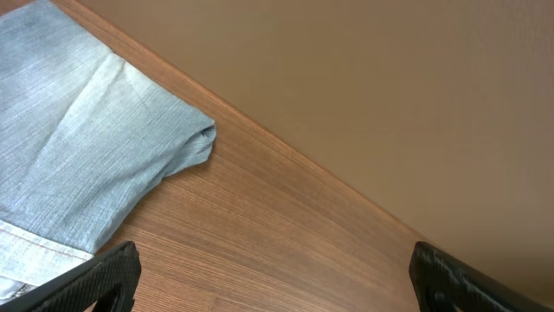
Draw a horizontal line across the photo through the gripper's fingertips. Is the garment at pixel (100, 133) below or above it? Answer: above
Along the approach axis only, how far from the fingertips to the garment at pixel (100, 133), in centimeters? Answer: 22.0 cm
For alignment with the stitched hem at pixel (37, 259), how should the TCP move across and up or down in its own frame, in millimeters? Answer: 199 mm to the left, then 106 mm down
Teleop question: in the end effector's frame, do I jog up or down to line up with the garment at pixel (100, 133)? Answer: down
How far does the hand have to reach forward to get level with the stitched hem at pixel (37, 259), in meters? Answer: 0.098 m
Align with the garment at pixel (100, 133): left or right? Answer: left
